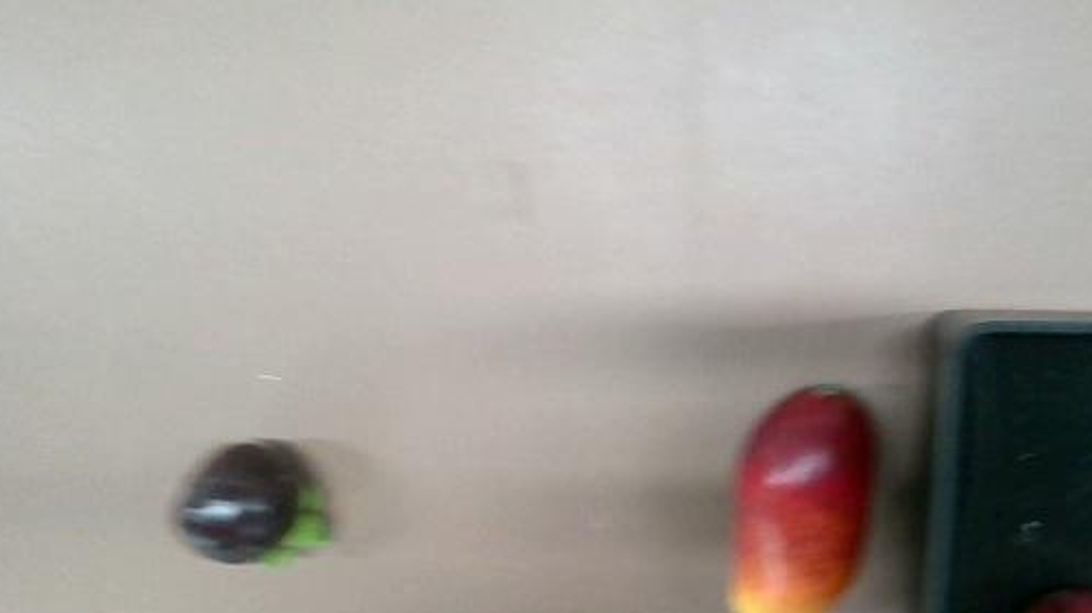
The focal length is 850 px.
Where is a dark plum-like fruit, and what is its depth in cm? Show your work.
Location: (247, 505)
Opposite edges: (177, 502), (328, 502)
Size in pixels = 328 - 177 = 151 px
Physical size ≈ 7.4 cm
Distance = focal length × physical size / size in pixels = 850 × 7.4 / 151 = 41.7 cm
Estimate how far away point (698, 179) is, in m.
0.394
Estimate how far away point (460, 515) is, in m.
0.454
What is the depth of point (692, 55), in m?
0.381
